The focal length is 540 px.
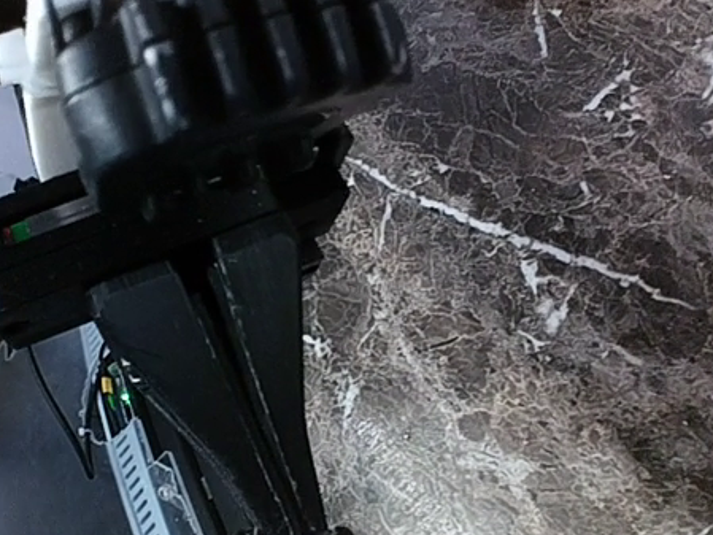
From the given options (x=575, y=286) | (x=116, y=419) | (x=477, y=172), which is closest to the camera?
(x=575, y=286)

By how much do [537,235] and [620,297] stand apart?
58mm

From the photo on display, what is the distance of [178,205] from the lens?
0.369 feet

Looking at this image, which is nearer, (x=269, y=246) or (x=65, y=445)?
(x=269, y=246)

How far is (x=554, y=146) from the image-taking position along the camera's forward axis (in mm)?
294

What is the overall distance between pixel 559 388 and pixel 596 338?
0.029 meters

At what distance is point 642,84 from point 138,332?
0.969ft

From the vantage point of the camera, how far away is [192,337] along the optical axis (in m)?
0.109

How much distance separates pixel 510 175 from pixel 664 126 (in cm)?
9.4

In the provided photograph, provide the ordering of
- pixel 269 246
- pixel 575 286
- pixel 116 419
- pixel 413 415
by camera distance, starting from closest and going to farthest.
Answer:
pixel 269 246 < pixel 575 286 < pixel 413 415 < pixel 116 419

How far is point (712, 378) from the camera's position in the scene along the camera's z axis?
0.203 meters

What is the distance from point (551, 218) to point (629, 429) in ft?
0.384

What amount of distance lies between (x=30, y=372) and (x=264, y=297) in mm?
587

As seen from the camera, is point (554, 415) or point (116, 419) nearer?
point (554, 415)

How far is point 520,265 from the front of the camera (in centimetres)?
28.1

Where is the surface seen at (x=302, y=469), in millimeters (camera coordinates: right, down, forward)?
(-12, 46, 118)

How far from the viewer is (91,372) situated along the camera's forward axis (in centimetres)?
47.2

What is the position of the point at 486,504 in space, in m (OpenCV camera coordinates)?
(0.064, 0.112, 0.239)

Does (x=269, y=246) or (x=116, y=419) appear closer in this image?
(x=269, y=246)

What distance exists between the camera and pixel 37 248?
0.100 metres

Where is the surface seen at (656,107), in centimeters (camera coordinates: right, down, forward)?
(16.9, -8.8, 26.4)

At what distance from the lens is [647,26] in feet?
0.932

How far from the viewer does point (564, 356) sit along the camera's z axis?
0.248 m
